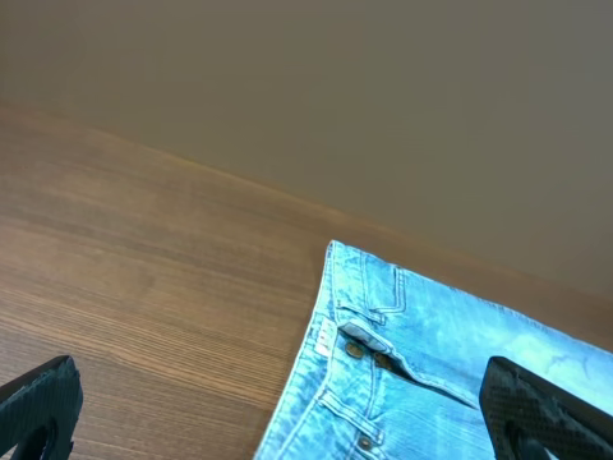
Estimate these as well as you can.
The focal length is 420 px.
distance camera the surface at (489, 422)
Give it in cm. Around 9.4 centimetres.
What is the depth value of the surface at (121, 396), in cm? Close to 25.9 centimetres.
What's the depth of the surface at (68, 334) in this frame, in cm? It's 28.3 centimetres away.
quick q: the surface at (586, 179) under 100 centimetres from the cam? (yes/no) yes
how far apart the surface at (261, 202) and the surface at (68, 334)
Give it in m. Estimated: 0.326 metres.
